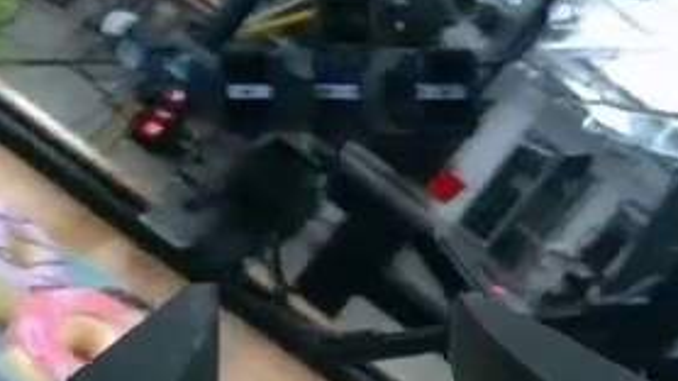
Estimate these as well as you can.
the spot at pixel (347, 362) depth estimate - 30.1 in
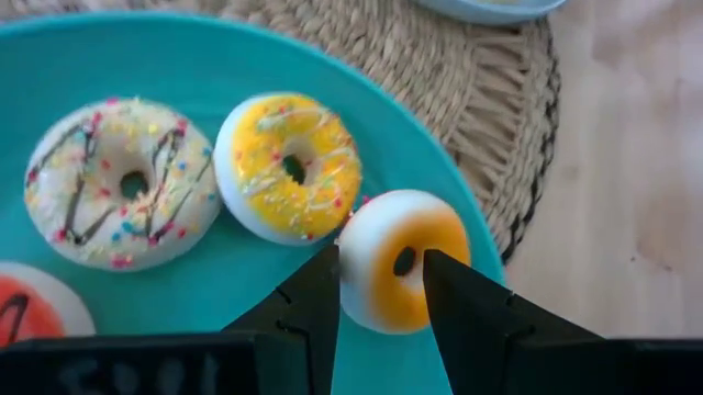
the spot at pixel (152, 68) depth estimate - 5.0 in
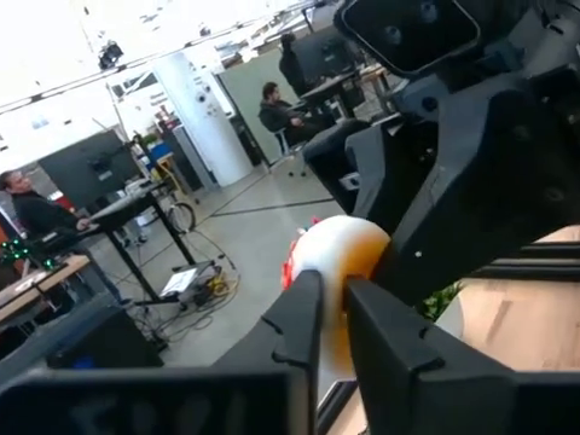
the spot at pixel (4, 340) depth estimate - 124.1 in
